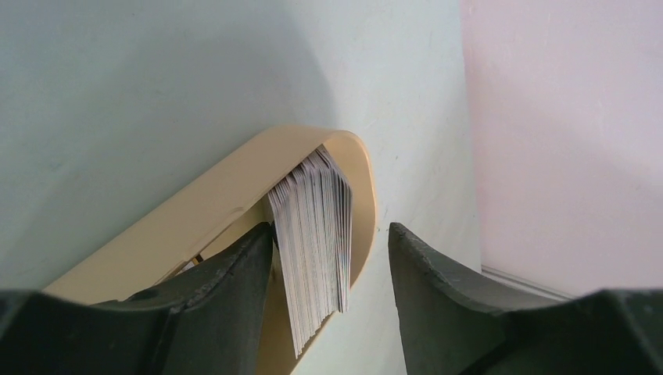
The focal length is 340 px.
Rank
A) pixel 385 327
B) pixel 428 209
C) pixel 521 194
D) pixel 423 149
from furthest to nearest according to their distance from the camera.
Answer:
pixel 521 194 → pixel 428 209 → pixel 385 327 → pixel 423 149

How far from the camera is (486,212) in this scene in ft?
2.310

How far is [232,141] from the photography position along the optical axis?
0.520 feet

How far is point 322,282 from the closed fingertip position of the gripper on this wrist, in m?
0.036

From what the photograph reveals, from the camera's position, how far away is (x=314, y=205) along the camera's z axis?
0.492 feet

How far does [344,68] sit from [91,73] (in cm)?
14.5

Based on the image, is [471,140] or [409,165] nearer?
[409,165]

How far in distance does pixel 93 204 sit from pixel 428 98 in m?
0.308

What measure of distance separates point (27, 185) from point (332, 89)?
0.157 metres

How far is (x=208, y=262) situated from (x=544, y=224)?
27.69 inches

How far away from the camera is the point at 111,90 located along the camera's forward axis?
11.3 cm

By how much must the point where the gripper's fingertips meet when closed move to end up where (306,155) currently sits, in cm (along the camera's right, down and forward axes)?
(-1.0, -3.2, -0.6)

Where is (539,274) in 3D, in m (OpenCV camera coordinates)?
(0.517, 0.216, 0.837)

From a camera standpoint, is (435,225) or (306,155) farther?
(435,225)

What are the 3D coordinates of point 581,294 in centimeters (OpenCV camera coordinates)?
(60.7, 25.8, 81.3)

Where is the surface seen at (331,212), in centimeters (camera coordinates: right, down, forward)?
(-0.1, 1.1, 15.9)

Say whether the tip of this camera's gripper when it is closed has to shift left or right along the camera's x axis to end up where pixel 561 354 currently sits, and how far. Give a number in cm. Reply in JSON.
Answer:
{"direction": "right", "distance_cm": 3.0}

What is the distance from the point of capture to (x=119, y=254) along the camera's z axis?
0.114 metres

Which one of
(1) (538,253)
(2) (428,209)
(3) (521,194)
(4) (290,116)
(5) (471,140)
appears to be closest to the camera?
(4) (290,116)

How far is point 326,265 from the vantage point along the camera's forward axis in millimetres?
167

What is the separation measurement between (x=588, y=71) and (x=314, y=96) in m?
0.334

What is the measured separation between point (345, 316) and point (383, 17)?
249 mm

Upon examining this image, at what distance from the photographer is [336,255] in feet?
0.559

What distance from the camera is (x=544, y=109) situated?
0.425 metres

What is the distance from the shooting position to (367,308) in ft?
1.114

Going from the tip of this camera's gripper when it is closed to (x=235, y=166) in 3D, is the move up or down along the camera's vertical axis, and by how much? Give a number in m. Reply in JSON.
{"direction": "up", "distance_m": 0.028}

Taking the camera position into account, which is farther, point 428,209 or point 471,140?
point 471,140
